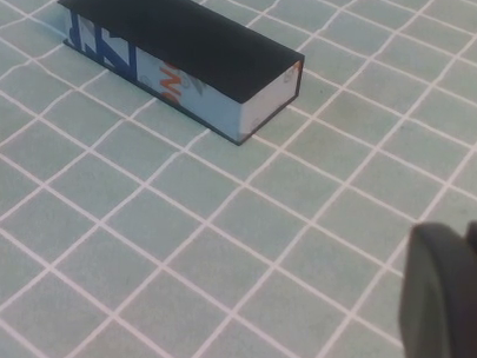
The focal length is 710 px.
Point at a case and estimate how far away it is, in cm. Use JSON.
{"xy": [183, 45], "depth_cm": 50.9}
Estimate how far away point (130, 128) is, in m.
0.511
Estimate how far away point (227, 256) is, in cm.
42.9
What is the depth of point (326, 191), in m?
0.471
